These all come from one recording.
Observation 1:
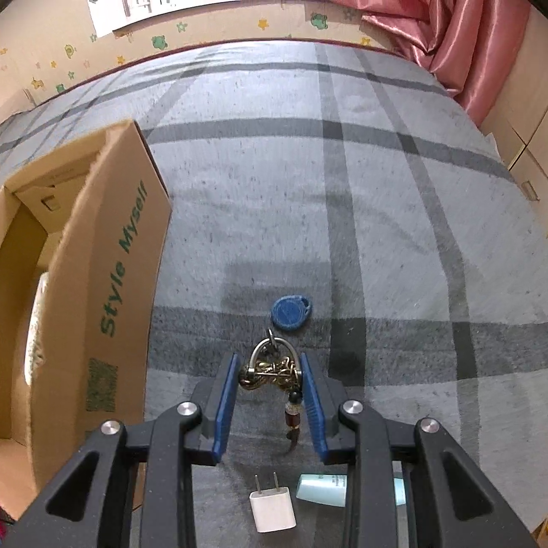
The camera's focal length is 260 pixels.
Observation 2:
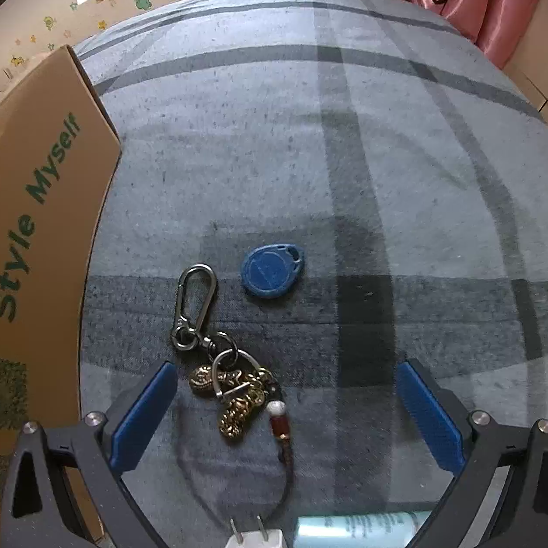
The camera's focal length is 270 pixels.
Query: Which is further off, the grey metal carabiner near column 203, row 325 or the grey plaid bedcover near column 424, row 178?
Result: The grey plaid bedcover.
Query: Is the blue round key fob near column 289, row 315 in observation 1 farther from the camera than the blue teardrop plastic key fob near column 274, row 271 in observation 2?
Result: Yep.
